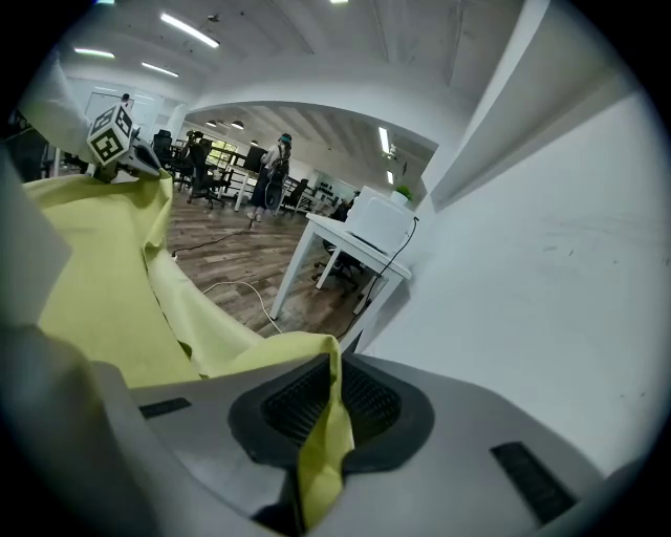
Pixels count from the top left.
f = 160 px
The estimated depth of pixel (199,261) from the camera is 1.09 m.
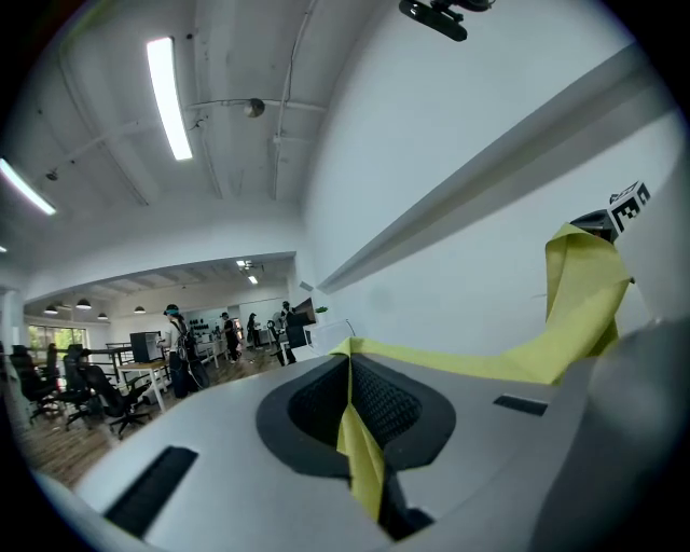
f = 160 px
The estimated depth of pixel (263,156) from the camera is 1.75 m.
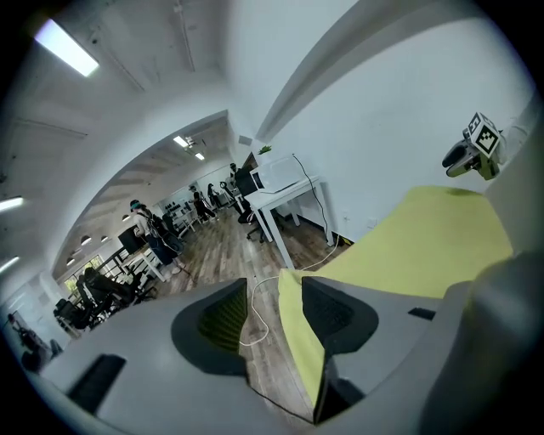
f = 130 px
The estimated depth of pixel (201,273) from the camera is 1.74 m.
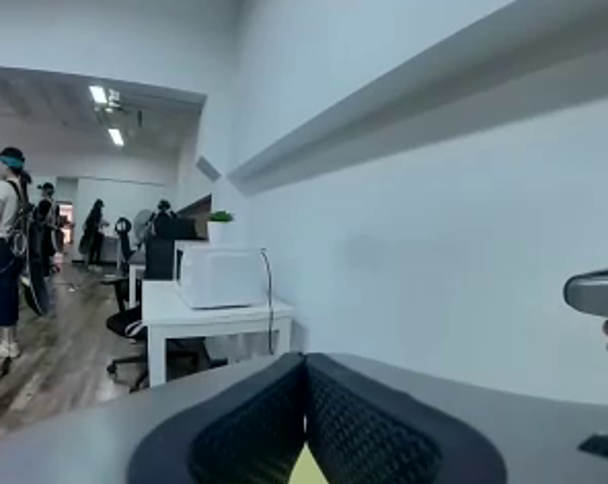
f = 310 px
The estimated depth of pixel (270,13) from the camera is 1.46 m.
